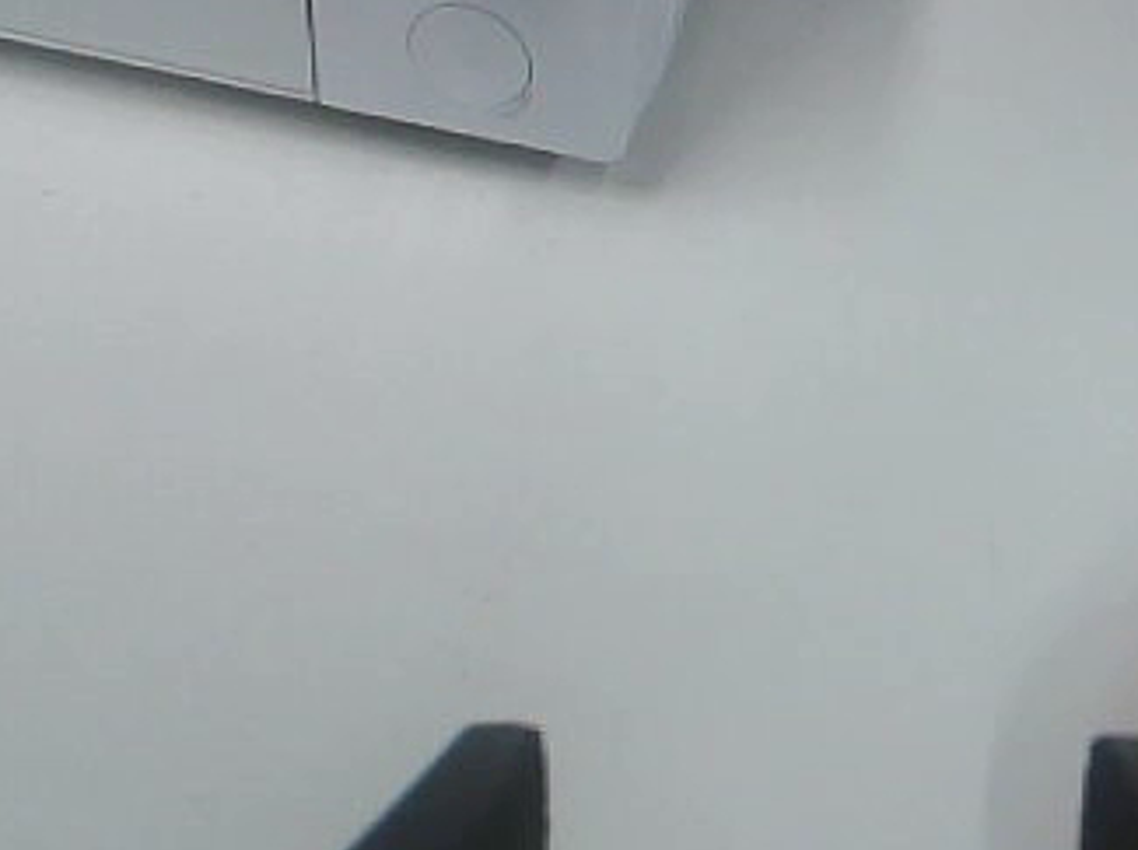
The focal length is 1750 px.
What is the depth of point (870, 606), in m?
0.437
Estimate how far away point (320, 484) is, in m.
0.447
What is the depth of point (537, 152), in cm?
54.3
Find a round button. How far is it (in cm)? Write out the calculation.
Pixel: (470, 57)
Opposite edges: (426, 11), (517, 102)
Span in pixels = √((517 - 426)² + (102 - 11)²) = 129 px
Real span ≈ 3.6 cm
Depth = focal length · real span / span in pixels = 1750 · 3.6 / 129 = 48.8 cm
